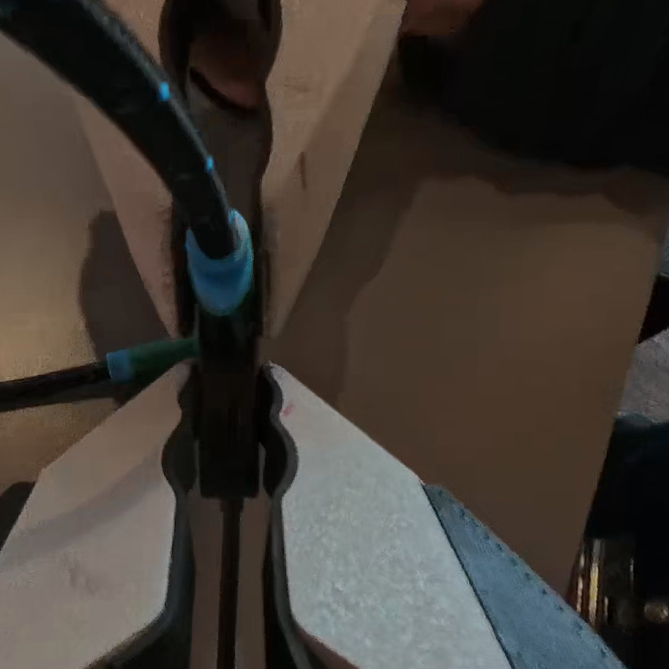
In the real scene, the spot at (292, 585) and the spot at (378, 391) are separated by 15.3 centimeters, point to point.
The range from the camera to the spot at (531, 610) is 7.5 centimeters.
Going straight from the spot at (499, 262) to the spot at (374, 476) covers 19.3 centimeters.
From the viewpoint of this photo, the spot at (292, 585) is 7.3 centimeters away.
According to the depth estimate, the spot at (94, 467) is 9.0 centimeters from the camera.
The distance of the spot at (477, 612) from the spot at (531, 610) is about 0.7 centimeters.
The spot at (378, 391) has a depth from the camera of 22.5 centimeters.
